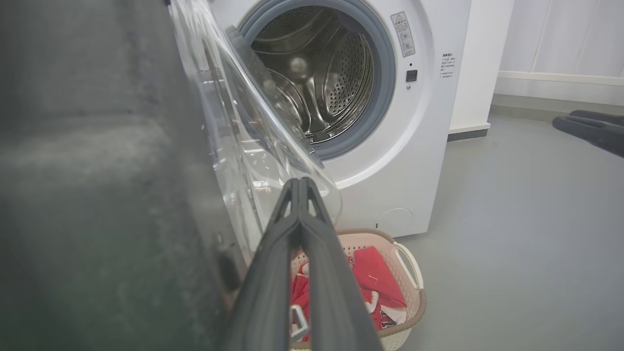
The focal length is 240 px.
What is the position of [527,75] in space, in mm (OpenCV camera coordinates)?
(1349, -575, 1415)

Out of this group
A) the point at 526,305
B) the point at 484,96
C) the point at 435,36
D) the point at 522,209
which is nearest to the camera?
the point at 435,36

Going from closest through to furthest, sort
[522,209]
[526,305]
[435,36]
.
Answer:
[435,36] → [526,305] → [522,209]

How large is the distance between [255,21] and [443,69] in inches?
14.72

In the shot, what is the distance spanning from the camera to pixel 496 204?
31.83 inches

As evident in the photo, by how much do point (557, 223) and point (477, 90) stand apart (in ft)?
2.263

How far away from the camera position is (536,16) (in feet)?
4.160

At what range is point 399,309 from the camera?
48.4 cm

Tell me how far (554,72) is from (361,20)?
1654 millimetres

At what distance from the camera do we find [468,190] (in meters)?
0.890

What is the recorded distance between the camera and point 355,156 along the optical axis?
568 mm

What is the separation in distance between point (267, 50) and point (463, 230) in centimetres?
83.9

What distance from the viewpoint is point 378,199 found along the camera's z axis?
0.617 metres

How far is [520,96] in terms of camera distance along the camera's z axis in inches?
58.56

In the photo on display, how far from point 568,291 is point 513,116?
1.272m

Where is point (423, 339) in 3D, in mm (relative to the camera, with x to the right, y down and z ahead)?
(242, 363, 490)

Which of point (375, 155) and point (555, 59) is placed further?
point (555, 59)

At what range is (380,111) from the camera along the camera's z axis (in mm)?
520

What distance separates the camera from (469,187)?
2.966 ft

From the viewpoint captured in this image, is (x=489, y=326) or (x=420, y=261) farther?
(x=420, y=261)

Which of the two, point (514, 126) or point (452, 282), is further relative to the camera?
point (514, 126)

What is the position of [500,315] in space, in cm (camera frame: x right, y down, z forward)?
(42.6, 32.8, 50.8)

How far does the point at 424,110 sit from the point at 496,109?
137.9 cm
